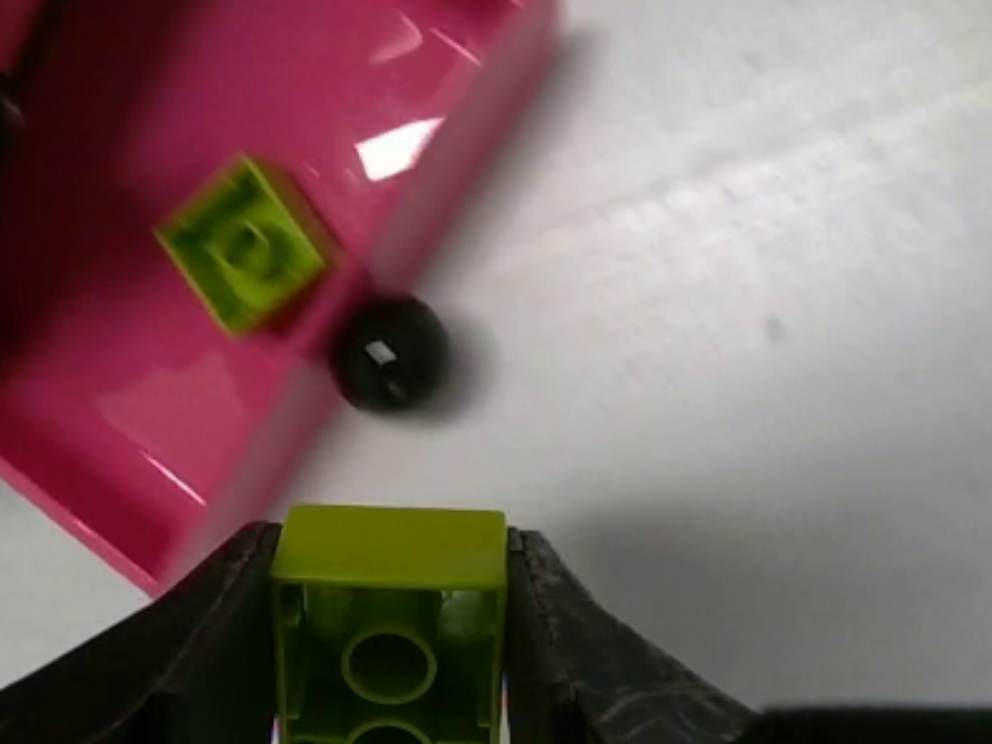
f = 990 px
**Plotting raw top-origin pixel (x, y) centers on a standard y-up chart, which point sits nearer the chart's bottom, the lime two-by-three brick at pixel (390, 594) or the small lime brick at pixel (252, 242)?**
the small lime brick

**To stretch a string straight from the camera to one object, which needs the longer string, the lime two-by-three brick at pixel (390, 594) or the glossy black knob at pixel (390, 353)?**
the glossy black knob

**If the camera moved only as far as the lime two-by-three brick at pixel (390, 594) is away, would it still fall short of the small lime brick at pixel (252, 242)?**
yes

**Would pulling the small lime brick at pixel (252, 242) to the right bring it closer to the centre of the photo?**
yes

